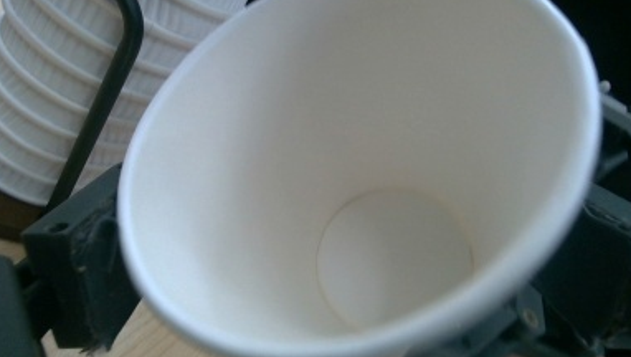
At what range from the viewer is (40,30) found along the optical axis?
0.408 feet

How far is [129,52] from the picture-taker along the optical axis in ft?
0.393

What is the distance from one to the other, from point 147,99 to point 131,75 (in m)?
0.014

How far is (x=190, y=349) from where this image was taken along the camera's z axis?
17.9cm

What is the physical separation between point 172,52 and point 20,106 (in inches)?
2.51

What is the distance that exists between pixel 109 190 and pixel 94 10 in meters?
0.078

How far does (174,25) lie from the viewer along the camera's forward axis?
0.129 metres

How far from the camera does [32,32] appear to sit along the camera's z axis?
0.411 feet

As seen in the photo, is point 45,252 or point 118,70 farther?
point 118,70

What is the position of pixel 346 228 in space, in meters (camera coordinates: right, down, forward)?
(0.010, 0.017, 0.122)

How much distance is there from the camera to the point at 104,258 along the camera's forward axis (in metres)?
0.070

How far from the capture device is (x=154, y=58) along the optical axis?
135 millimetres

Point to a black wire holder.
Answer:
(118,68)

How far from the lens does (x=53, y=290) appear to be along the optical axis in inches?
2.59

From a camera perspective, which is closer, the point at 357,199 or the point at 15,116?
the point at 357,199

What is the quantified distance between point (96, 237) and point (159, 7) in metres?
0.090

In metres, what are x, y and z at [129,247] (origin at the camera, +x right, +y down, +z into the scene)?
(-0.036, 0.013, 0.069)

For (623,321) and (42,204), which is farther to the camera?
(42,204)
